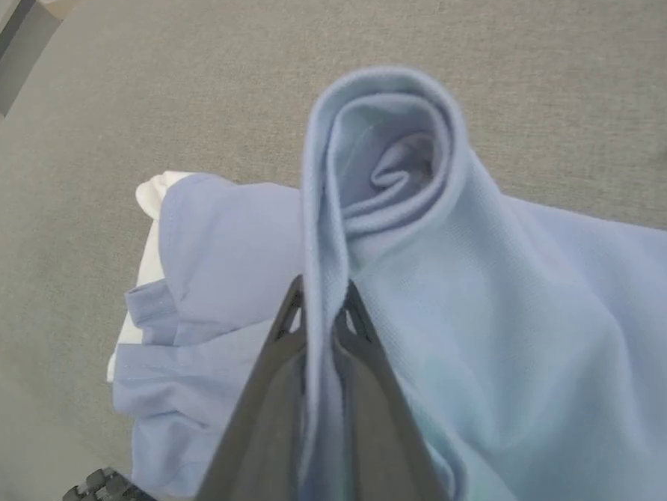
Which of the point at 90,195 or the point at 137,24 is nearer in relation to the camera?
the point at 90,195

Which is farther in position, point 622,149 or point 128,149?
point 128,149

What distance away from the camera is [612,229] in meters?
0.149

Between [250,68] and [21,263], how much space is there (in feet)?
0.851

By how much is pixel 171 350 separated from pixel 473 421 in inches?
5.86

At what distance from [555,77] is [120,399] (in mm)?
278

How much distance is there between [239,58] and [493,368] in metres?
0.258

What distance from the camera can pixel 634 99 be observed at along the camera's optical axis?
0.557ft

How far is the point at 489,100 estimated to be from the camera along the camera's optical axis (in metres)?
0.191

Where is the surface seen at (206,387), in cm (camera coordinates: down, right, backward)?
(6.7, -6.2, -17.6)

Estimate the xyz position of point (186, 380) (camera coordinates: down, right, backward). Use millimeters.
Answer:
(66, -74, -182)

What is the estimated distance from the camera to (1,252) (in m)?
0.317

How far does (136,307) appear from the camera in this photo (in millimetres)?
214

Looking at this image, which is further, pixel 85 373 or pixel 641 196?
pixel 85 373

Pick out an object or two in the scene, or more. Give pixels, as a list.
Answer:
- garment [578,342]

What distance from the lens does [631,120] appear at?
16.7 centimetres

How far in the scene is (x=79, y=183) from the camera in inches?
11.56

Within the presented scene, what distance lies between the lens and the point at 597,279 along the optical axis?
143mm
